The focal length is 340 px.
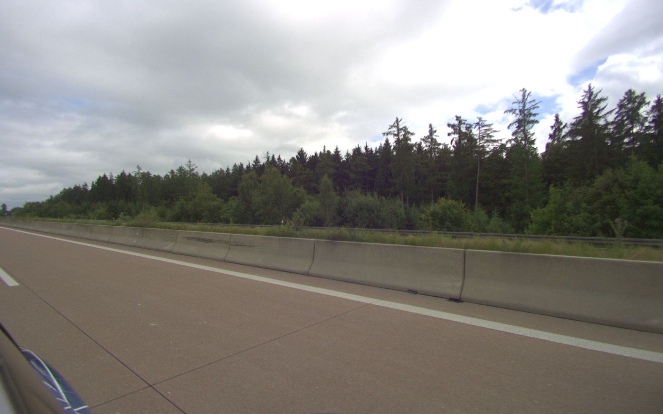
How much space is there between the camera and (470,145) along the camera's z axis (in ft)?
259

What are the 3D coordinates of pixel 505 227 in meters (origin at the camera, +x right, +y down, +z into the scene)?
(31.19, 3.73, 60.10)

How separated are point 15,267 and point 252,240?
22.1 ft

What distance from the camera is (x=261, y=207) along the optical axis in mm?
63274

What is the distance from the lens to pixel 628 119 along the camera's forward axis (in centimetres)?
6085

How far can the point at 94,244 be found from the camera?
1646 centimetres

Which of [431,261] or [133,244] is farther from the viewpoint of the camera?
[133,244]

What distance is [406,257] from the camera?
643cm

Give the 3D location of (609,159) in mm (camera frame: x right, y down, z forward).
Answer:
(49669, -7848, 60299)

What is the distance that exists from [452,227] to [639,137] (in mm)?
50182

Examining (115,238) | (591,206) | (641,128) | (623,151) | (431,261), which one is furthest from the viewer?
(623,151)

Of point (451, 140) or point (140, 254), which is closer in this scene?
point (140, 254)

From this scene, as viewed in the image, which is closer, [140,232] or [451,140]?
[140,232]

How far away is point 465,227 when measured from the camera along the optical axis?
33.4 metres

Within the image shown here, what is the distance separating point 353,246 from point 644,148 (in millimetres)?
76237

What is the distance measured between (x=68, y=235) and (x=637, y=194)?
4435 cm

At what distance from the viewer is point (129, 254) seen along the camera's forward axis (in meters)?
12.3

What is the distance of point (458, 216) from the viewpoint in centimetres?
3388

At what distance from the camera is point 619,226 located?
30.9 m

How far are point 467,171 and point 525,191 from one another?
14.0 meters

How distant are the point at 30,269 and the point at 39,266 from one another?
752 millimetres

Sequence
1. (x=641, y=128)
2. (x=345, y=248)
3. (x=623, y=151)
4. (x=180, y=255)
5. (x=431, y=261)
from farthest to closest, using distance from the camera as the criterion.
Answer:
1. (x=623, y=151)
2. (x=641, y=128)
3. (x=180, y=255)
4. (x=345, y=248)
5. (x=431, y=261)

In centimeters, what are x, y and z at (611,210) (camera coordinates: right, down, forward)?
(2600, 41, 3138)
